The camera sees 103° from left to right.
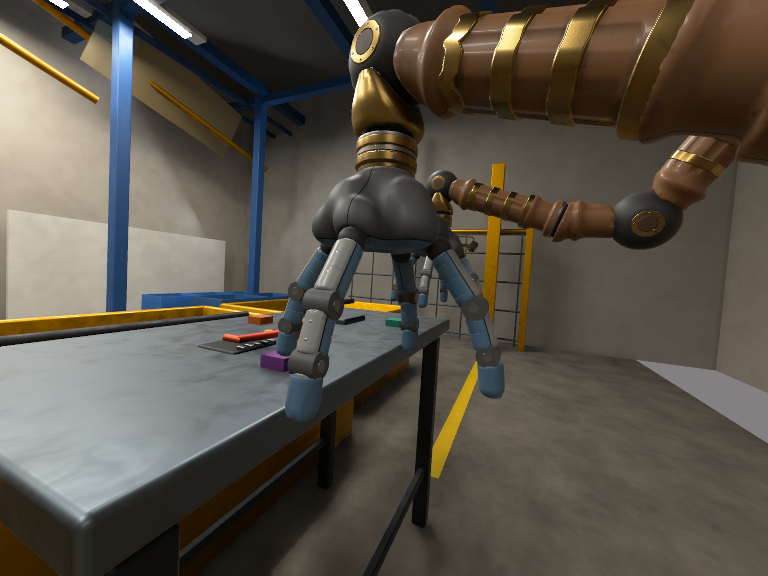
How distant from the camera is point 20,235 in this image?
402.6 centimetres

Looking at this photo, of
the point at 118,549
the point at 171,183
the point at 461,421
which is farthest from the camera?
the point at 171,183

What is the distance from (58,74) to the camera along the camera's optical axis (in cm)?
347.3

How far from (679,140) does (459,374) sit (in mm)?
4689

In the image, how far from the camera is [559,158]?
16.203ft

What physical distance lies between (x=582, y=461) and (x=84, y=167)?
7.232m

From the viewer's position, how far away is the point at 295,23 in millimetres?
4879

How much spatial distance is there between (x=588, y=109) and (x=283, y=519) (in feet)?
5.315

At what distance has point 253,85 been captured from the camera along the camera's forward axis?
5.560 m

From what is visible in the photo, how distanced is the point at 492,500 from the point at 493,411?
41.84 inches

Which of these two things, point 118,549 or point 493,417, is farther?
point 493,417

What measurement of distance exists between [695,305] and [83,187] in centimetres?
935.5

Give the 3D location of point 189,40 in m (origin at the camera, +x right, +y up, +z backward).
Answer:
(-2.900, 3.690, -4.519)

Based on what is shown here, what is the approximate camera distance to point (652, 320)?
176.98 inches

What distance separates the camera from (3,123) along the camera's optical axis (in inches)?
157.65

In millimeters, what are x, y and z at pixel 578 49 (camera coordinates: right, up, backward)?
(108, 132, -168)

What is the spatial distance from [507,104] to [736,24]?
10.4cm

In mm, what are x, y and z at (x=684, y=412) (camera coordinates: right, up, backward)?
(2643, -1095, -2666)

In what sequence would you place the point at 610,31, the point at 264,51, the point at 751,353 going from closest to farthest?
the point at 610,31
the point at 751,353
the point at 264,51

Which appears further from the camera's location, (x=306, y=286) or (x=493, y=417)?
(x=493, y=417)

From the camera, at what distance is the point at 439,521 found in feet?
4.282

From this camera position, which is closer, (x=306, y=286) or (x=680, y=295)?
(x=306, y=286)

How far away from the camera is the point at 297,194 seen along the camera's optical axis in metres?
7.032
